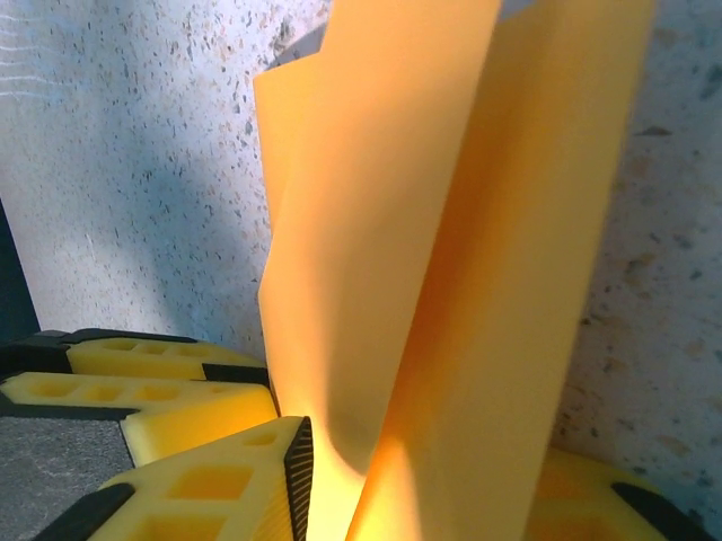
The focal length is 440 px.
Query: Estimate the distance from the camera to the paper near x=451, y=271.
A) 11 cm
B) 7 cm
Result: B) 7 cm
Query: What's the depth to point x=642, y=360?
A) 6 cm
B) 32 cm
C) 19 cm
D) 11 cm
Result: A) 6 cm
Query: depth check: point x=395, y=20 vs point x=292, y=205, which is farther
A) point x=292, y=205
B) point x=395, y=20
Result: A) point x=292, y=205
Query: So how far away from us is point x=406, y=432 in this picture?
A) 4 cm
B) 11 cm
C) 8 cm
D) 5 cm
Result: C) 8 cm
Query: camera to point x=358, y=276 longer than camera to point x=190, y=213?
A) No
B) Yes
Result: A) No
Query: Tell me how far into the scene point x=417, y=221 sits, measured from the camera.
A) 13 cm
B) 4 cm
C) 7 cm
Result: C) 7 cm
